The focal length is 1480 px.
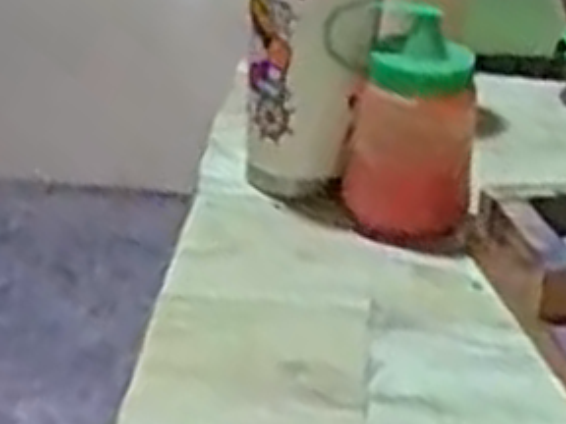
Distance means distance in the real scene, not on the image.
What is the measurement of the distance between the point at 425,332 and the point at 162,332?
0.13m

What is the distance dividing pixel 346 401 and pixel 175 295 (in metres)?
0.11

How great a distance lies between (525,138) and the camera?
0.99 m

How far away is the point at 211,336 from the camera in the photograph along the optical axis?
72.0 cm

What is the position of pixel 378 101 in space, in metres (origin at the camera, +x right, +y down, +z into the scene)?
(0.053, -0.062, 0.823)

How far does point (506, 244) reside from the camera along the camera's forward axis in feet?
2.54

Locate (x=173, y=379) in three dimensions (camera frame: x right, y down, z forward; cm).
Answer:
(-5.0, 7.7, 68.9)

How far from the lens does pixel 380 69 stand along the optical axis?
80.4cm

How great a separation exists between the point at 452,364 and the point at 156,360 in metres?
0.14

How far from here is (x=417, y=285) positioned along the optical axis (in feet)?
2.64

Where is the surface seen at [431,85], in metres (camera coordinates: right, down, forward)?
(0.082, -0.070, 0.817)

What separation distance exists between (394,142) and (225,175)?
0.409 ft

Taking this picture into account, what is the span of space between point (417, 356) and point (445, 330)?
31 millimetres

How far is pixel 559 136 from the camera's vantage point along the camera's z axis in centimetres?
100.6

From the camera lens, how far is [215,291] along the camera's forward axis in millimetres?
746

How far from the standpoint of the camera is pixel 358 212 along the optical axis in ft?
2.80

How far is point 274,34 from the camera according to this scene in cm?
83.8
